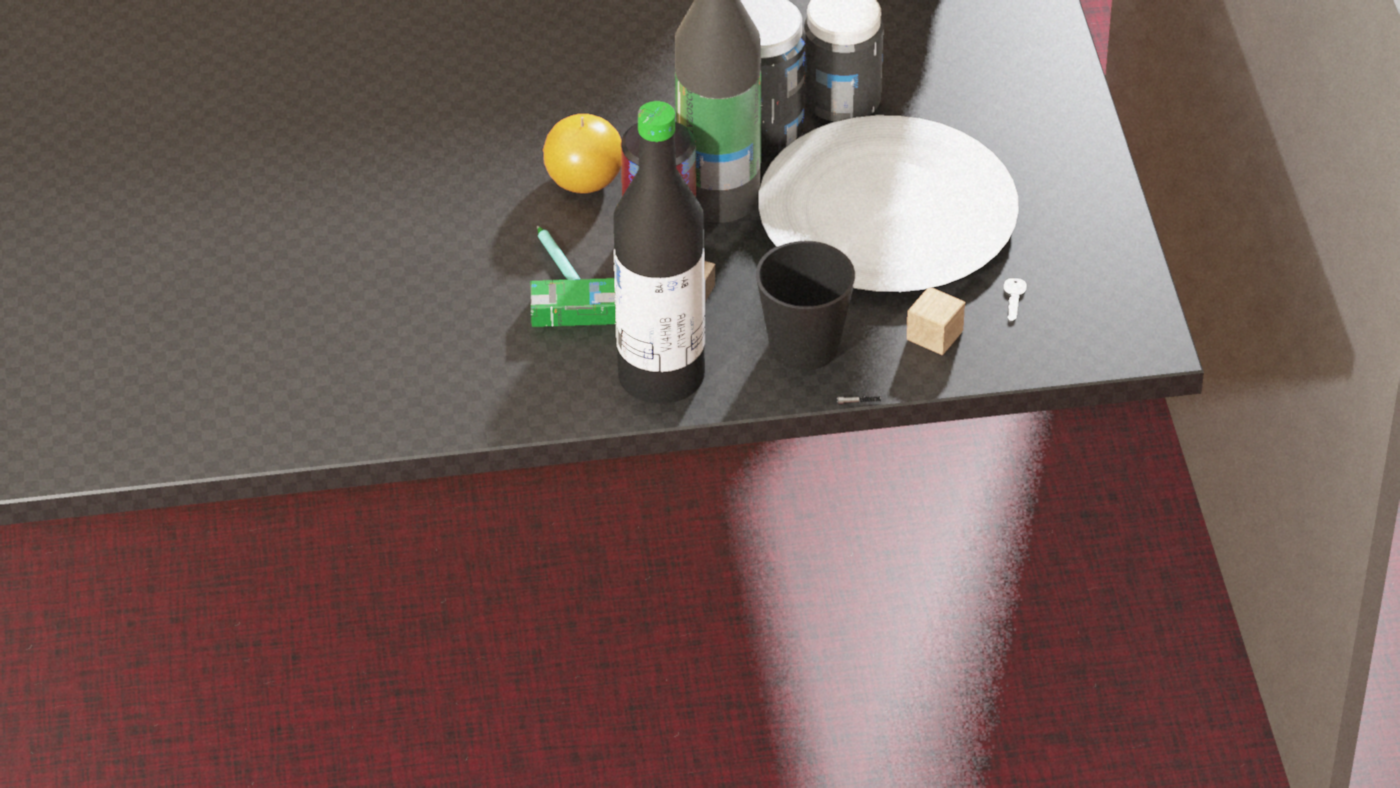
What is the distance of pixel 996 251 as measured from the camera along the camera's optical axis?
3522 millimetres

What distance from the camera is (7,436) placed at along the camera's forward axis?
133.46 inches

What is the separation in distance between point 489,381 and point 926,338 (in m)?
0.384

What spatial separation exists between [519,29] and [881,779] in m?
0.873

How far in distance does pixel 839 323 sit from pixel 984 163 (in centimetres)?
28.6

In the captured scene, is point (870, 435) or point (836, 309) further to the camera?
point (870, 435)

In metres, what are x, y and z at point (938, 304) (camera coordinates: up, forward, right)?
(0.078, 3.445, 0.209)

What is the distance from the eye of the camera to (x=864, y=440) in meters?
4.384

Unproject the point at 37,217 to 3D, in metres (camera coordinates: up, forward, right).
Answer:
(0.161, 3.584, -0.604)

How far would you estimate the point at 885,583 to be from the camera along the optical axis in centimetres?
423.4

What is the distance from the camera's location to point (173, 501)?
3.365m

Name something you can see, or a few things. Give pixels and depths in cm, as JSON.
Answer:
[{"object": "jar", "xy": [843, 58], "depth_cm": 360.5}, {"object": "cup", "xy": [805, 301], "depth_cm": 346.4}]

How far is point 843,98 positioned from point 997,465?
822mm

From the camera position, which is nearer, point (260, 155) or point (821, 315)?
point (821, 315)

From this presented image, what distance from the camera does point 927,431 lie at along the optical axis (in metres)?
4.394

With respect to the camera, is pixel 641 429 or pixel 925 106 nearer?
pixel 641 429

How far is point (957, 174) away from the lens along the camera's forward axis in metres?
3.606

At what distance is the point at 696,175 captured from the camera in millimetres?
3540
